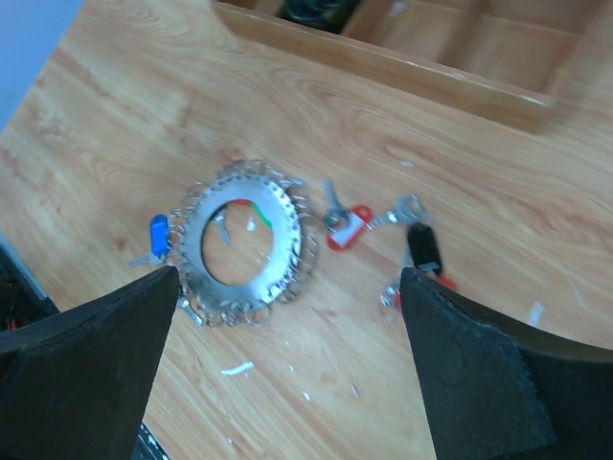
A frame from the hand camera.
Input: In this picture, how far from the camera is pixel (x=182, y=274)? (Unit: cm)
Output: About 38.8 cm
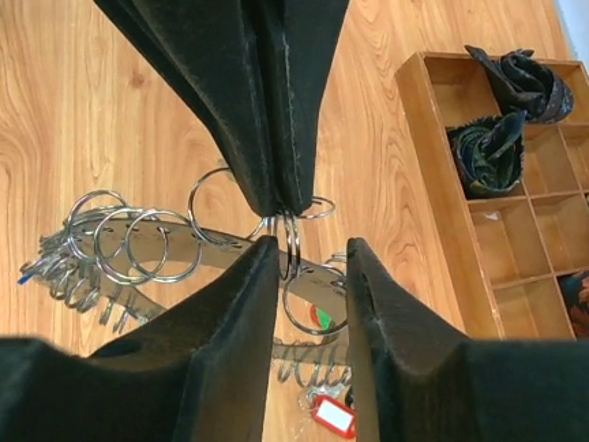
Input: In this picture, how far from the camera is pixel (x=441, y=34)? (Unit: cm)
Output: About 63.6 cm
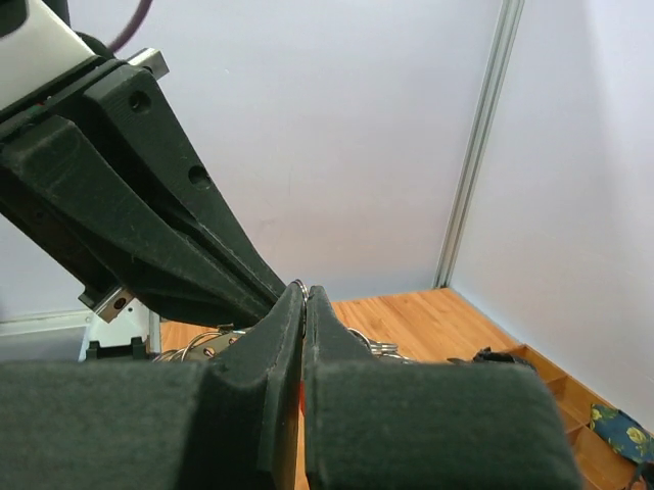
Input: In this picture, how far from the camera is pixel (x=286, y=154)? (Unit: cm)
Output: About 81.0 cm
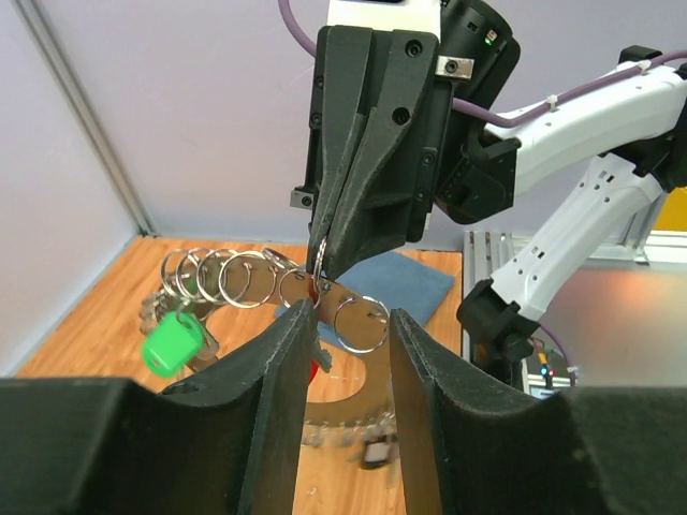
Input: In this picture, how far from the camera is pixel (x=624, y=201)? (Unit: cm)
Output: About 42.0 cm
